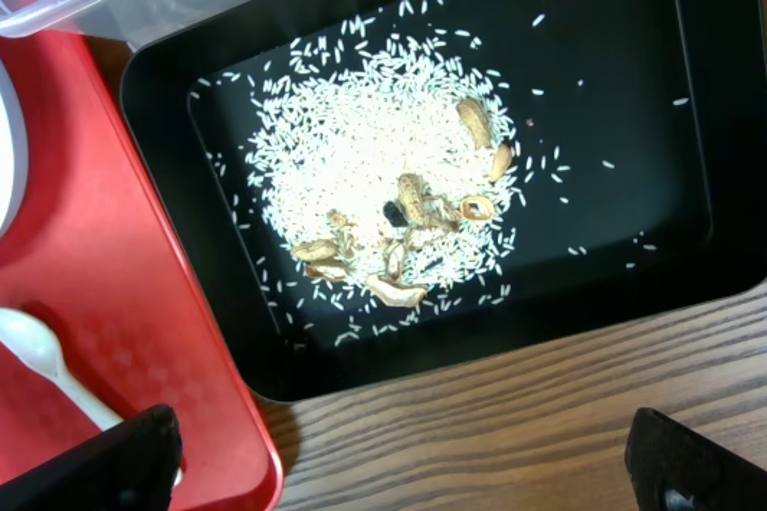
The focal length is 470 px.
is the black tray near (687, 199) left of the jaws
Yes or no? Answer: No
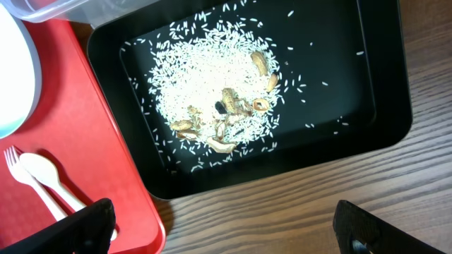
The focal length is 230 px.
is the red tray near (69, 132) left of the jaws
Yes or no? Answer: Yes
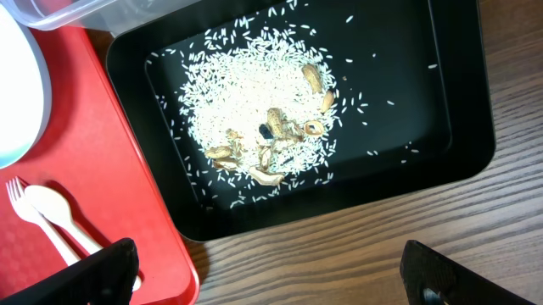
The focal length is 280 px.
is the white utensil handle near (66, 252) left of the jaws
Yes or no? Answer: Yes
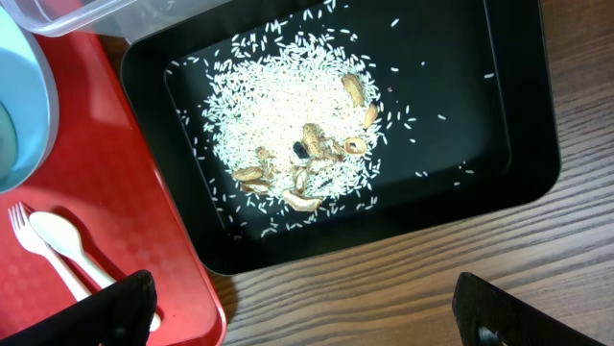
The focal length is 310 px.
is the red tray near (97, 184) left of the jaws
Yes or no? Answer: Yes
